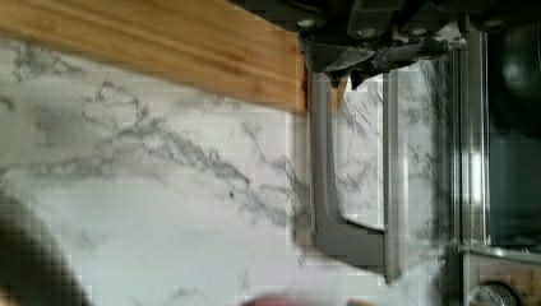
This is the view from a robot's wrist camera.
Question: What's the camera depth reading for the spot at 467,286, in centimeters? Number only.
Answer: 37.1

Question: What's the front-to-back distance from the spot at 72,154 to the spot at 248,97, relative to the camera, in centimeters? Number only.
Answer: 5.0

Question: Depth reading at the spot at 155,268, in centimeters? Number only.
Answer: 25.1

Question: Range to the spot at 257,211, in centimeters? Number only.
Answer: 29.4

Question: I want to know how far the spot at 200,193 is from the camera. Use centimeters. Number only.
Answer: 27.0

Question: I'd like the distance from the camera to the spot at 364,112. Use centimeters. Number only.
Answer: 36.3

